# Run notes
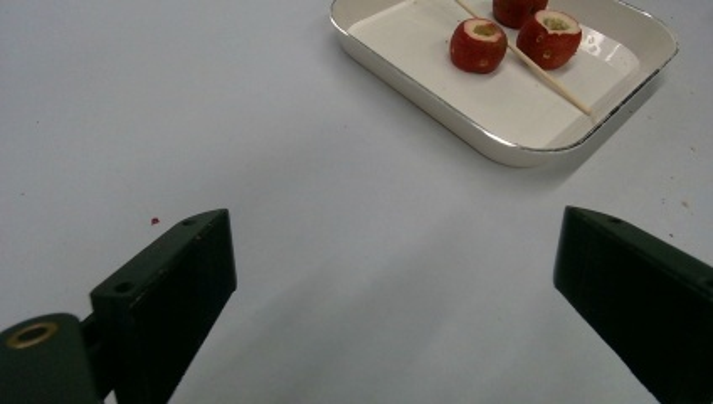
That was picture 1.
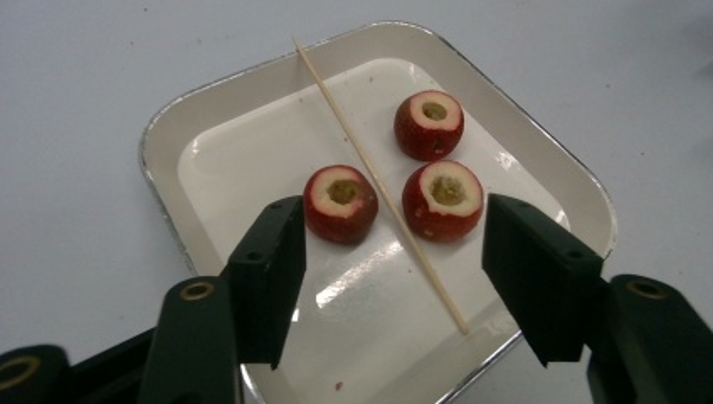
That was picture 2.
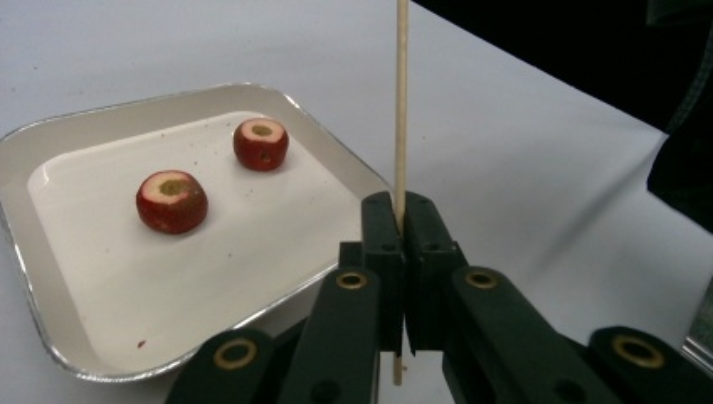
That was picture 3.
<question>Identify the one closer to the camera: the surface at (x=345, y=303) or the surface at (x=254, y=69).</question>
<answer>surface at (x=345, y=303)</answer>
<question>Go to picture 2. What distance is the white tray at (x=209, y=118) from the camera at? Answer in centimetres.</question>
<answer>16.3</answer>
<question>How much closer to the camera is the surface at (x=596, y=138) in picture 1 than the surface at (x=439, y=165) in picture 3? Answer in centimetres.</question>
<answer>7.3</answer>
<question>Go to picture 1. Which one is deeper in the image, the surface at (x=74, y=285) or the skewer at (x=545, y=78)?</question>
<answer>skewer at (x=545, y=78)</answer>
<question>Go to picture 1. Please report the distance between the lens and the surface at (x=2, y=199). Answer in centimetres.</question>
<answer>14.4</answer>
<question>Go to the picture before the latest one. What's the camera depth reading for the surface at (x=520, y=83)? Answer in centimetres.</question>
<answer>20.1</answer>
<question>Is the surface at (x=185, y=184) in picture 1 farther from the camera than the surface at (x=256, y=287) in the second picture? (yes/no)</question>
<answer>Yes.</answer>
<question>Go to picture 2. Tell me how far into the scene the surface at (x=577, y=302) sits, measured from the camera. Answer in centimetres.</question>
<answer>6.6</answer>
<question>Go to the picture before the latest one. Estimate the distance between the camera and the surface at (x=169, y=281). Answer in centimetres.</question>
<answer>13.4</answer>
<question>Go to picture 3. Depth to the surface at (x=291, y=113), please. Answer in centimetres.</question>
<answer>23.4</answer>
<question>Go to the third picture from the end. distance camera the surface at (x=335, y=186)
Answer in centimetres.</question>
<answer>15.4</answer>
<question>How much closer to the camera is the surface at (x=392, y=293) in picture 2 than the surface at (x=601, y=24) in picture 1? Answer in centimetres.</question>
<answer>8.5</answer>
